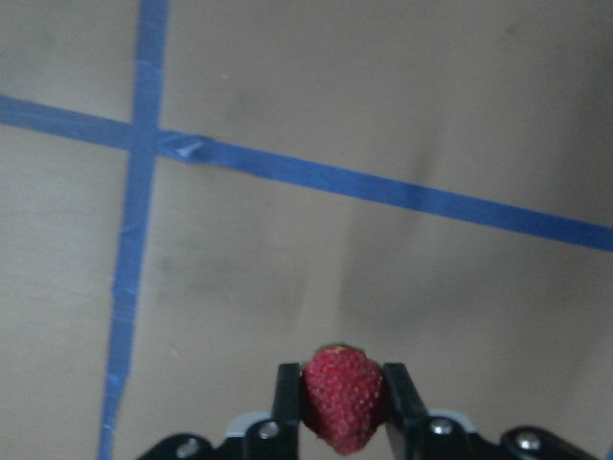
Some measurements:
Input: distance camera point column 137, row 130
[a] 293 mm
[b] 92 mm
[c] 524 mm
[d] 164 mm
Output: d
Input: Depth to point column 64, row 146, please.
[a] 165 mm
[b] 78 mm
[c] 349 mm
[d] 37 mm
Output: a
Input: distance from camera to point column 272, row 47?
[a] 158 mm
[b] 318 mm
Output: a
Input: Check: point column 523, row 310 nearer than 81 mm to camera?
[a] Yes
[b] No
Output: b
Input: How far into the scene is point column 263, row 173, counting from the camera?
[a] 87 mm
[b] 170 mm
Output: b
